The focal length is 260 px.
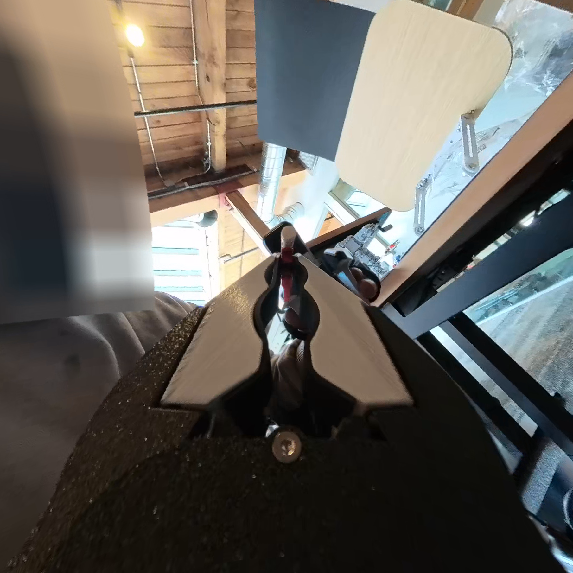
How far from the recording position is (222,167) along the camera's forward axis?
3.111 m

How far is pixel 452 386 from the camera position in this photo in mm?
68

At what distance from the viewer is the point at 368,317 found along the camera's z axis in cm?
9.1

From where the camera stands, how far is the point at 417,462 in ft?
0.165

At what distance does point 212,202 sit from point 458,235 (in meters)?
3.083

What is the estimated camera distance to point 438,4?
5.622 feet

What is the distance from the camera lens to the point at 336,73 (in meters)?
0.543

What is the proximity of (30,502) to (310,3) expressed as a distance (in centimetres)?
76.0

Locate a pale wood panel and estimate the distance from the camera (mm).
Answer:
[420,94], 463 mm

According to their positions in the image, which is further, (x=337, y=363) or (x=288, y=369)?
(x=288, y=369)

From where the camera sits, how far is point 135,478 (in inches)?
1.88

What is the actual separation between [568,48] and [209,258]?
4.712 m

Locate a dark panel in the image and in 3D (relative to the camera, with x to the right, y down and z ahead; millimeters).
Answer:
(305, 78), at (42, -469, 570)

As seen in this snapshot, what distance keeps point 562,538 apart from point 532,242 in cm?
63.0

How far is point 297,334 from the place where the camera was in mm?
301

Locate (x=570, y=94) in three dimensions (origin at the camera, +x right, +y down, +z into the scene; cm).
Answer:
(26.9, -18.2, 23.9)

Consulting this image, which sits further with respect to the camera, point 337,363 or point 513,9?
point 513,9

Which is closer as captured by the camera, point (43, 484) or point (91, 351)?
point (43, 484)

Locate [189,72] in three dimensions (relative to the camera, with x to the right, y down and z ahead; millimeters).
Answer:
(-934, -2057, 2431)
